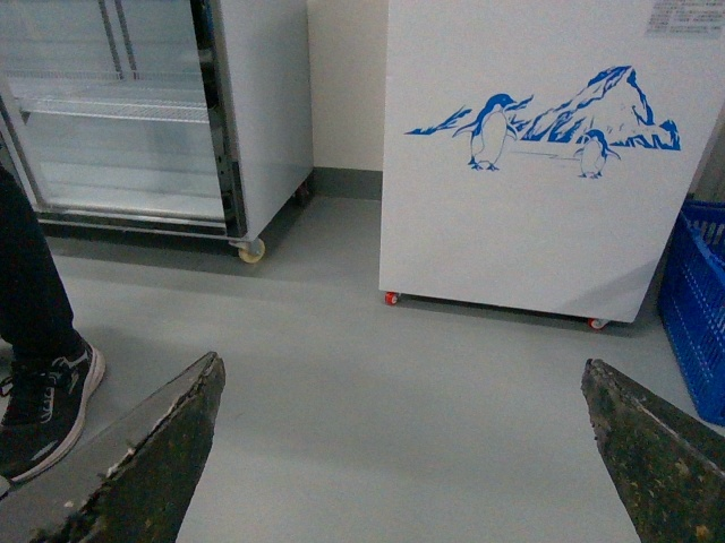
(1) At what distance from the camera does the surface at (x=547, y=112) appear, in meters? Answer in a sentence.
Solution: It's roughly 0.726 metres from the lens.
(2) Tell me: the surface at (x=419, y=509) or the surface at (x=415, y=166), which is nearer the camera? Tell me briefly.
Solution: Looks like the surface at (x=419, y=509).
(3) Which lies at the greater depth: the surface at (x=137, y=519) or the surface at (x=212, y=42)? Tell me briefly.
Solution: Probably the surface at (x=212, y=42).
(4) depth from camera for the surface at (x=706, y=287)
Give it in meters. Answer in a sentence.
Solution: That's 0.736 metres.
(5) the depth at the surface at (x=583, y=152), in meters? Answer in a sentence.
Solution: It's 0.743 metres away.
